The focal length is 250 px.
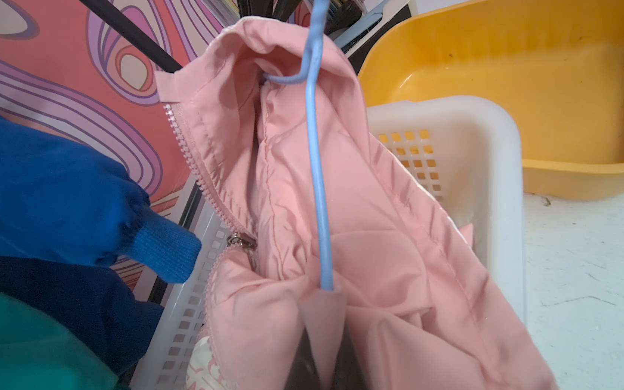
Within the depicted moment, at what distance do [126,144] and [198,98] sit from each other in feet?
1.713

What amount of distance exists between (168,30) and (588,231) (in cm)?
76.4

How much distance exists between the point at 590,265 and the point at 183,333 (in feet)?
1.090

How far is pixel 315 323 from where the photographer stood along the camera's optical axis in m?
0.079

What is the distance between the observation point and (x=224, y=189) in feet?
0.474

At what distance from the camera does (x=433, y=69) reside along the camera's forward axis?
0.303 metres

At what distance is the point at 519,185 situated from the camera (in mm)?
119

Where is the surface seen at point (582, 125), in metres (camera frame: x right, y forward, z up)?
(0.225, 0.197, 0.054)

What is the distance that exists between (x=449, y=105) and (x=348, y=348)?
0.148 m

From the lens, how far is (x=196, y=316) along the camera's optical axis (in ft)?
0.822

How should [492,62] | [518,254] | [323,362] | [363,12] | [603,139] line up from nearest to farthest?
[323,362]
[518,254]
[603,139]
[492,62]
[363,12]

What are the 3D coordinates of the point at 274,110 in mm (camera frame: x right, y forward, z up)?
(-21, 140, 44)

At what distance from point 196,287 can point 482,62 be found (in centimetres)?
37.5

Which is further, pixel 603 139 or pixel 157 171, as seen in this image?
pixel 157 171

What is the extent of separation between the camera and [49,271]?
19.8 centimetres

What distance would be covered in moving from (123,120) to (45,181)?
0.513 m

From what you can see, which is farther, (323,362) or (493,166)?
(493,166)

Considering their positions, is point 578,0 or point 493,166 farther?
point 578,0

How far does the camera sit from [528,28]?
0.742ft

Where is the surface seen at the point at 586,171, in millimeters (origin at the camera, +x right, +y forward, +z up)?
(160, 139, 13)

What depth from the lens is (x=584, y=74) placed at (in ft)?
0.698

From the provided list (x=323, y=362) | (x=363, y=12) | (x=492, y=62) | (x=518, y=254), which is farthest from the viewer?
(x=363, y=12)

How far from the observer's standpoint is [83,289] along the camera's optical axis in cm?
21.5
